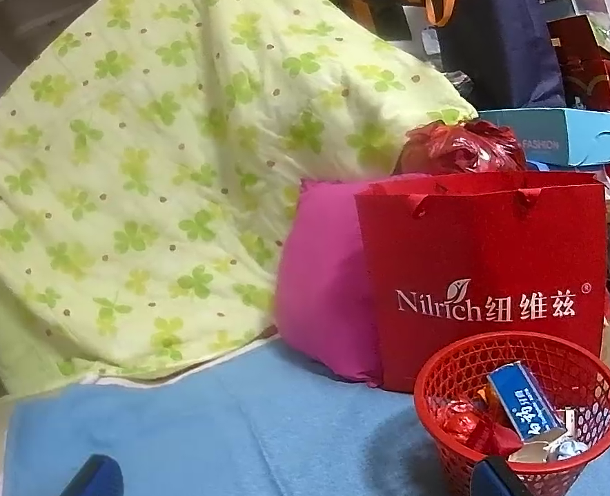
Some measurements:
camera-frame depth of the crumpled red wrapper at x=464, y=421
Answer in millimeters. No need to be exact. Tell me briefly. Roughly 406 millimeters.
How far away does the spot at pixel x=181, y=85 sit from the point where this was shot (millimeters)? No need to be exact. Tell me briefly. Maybe 1187 millimeters.
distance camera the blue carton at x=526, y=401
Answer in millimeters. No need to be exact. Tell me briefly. Looks like 365 millimeters.
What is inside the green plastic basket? The basket is red, not green.
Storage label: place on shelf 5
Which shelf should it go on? It should go on shelf 5.
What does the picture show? A red basket of small items sits on a blue surface beside a red Nilrich bag, a pink cushion and a pale cloth with a green clover pattern.
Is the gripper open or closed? The gripper is open.
